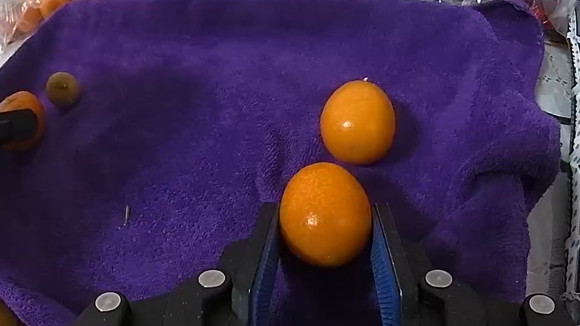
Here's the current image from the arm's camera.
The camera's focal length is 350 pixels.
1. Would a block dropped immediately to the image-right of the greenish-brown kumquat at pixel x=63, y=88 crowd the space between the greenish-brown kumquat at pixel x=63, y=88 and the orange kumquat at pixel x=325, y=215?
Yes
2. In a camera coordinate system whose z axis points into the scene, would the greenish-brown kumquat at pixel x=63, y=88 sit at a higher z than the orange kumquat at pixel x=325, y=215?
Yes
3. If a zoomed-in crop is centered on the orange kumquat at pixel x=325, y=215 and I want it on the greenish-brown kumquat at pixel x=63, y=88 instead, which way do I slide the crop, left or right?
Left
